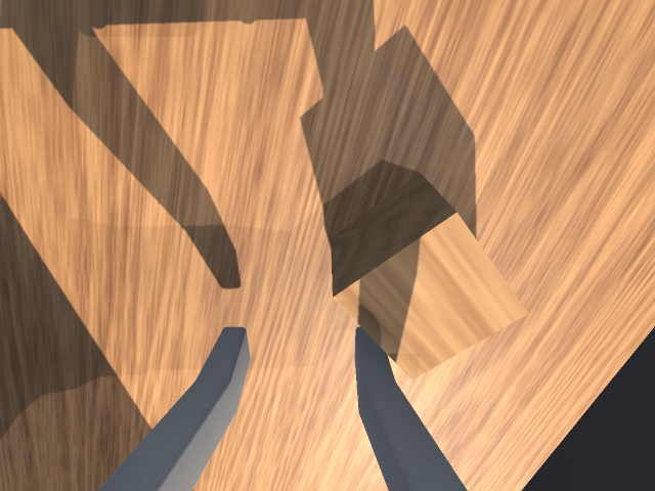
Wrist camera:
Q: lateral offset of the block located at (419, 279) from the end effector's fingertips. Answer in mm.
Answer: Right 30 mm
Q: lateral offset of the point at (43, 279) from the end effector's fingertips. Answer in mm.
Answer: Left 89 mm
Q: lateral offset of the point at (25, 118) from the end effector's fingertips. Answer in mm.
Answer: Left 77 mm
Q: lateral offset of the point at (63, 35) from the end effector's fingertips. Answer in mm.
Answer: Left 60 mm
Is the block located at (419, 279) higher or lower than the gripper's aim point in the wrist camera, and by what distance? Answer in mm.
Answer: Up 34 mm
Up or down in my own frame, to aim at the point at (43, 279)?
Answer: Up
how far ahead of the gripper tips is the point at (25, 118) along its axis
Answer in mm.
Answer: ~19 mm
